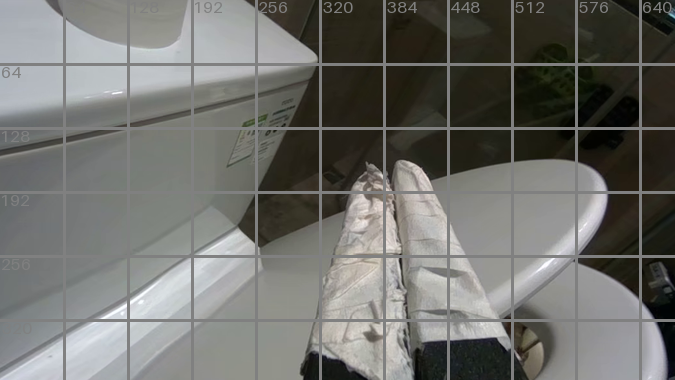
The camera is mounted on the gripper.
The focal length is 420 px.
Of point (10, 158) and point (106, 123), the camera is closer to point (10, 158).
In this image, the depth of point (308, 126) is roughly 1211 millimetres.
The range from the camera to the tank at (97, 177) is 321 millimetres.
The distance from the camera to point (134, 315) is 484 millimetres.
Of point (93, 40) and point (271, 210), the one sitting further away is point (271, 210).
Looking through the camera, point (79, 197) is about 319 millimetres away.
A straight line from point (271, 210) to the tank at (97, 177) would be 981 millimetres long.
